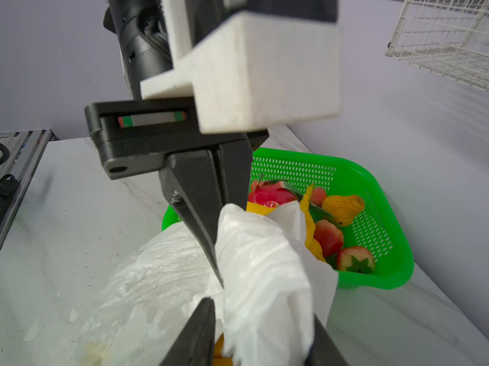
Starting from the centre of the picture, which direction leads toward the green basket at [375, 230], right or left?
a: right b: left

a: right

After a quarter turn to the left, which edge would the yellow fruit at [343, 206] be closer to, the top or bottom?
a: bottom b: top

b: top

